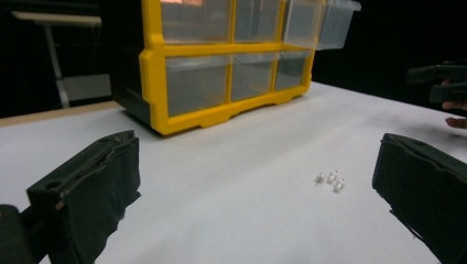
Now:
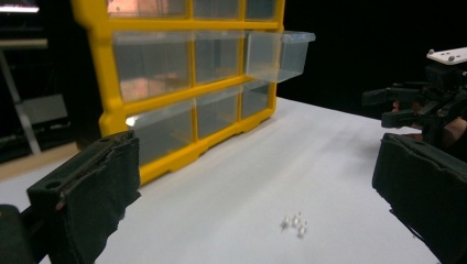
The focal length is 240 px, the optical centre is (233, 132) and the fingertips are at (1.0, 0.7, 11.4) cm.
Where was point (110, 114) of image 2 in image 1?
[151, 50]
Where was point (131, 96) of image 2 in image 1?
[172, 38]
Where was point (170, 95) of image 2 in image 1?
[209, 45]
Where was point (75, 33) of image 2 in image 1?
out of view
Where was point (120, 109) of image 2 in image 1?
[161, 47]
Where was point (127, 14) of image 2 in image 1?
out of view
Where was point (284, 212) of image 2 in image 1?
[318, 170]
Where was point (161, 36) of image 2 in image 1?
out of view
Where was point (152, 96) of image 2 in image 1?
[192, 43]
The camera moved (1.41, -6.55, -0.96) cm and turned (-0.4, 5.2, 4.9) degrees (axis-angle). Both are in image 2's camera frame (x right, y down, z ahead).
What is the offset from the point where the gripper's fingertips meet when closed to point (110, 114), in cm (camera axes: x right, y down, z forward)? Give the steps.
Same point in image 1: (151, 50)
Lens distortion: small
With the camera's turn undone = (151, 50) rotated by (0.4, -5.2, -4.9) degrees = (118, 54)
Disparity in y = 54 - 114 = -60 px
Pixels from centre = 54 - 132 = -78 px
Depth = (focal length * move down - pixels from centre * move ahead) / disparity = (240 * (-6.55) - (-78) * (-0.96)) / (-60) = (-1572 - 74.88) / (-60) = -1646.88 / (-60) = 27.4 cm
Right of the camera = (x - centre x) * depth / focal length = (110 - 233) * 27.4 / 240 = -14.0 cm
Down from the camera = (y - centre y) * depth / focal length = (114 - 132) * 27.4 / 240 = -2.1 cm
Offset = (right, down, depth) - fingertips = (-14.0, -2.1, 27.4) - (1.0, 0.7, 11.4) = (-15.0, -2.8, 16.0) cm
If I closed now, would that point be between the fingertips? no
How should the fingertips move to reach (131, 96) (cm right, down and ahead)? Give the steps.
Same point in image 1: (172, 38)
Lens distortion: small
With the camera's turn undone = (172, 38) rotated by (0.4, -5.2, -4.9) degrees = (140, 40)
Disparity in y = 40 - 96 = -56 px
Pixels from centre = 40 - 132 = -92 px
Depth = (focal length * move down - pixels from centre * move ahead) / disparity = (240 * (-6.55) - (-92) * (-0.96)) / (-56) = (-1572 - 88.32) / (-56) = -1660.32 / (-56) = 29.6 cm
Right of the camera = (x - centre x) * depth / focal length = (131 - 233) * 29.6 / 240 = -12.6 cm
Down from the camera = (y - centre y) * depth / focal length = (96 - 132) * 29.6 / 240 = -4.4 cm
Offset = (right, down, depth) - fingertips = (-12.6, -4.4, 29.6) - (1.0, 0.7, 11.4) = (-13.6, -5.1, 18.2) cm
If I closed now, would that point be between the fingertips? no
